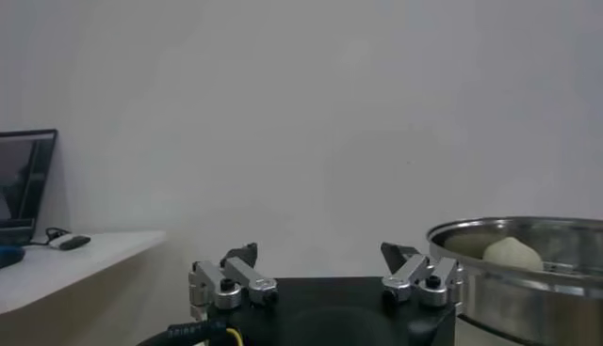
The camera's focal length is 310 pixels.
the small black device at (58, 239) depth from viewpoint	54.6 centimeters.
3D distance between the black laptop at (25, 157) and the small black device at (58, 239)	23.3 centimeters.
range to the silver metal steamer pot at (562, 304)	26.5 centimeters.
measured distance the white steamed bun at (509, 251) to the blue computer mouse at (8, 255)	72.2 centimeters.
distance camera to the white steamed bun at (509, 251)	45.1 centimeters.
